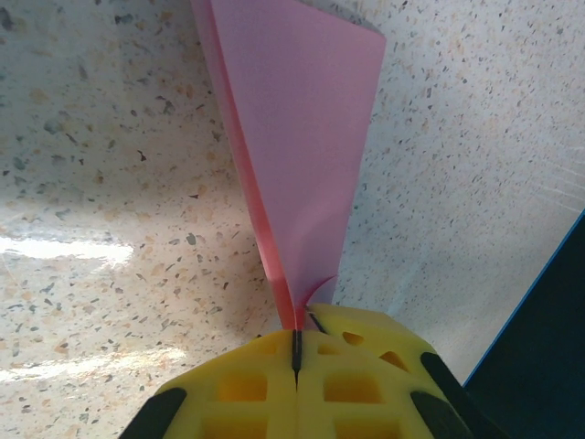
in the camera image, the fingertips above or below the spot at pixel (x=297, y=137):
below
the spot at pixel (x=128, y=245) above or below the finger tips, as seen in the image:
above
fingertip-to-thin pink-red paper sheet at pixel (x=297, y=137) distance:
7.2 centimetres
